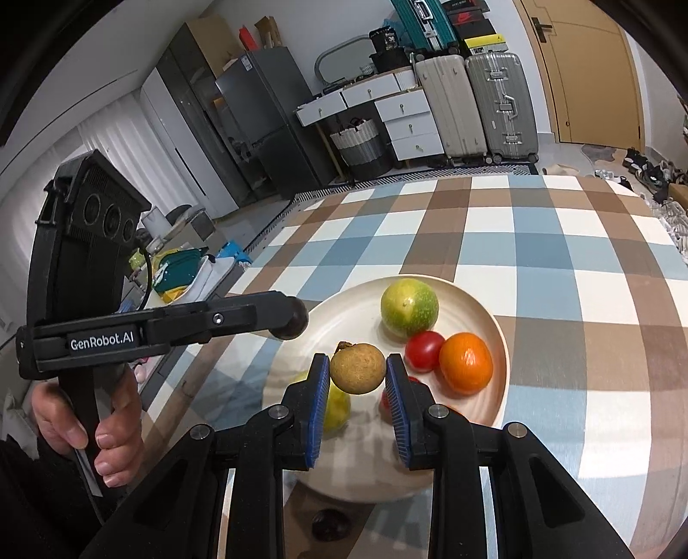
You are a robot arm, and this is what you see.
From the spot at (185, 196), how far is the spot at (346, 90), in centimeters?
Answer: Approximately 245.9 cm.
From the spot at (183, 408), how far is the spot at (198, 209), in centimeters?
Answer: Approximately 171.9 cm.
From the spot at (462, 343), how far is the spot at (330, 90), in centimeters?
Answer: Approximately 199.0 cm.
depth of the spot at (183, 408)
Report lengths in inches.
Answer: About 10.4 in from the camera.
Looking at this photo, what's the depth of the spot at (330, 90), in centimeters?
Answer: The spot at (330, 90) sits about 144.1 cm away.
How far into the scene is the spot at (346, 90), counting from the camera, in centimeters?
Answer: The spot at (346, 90) sits about 135.6 cm away.
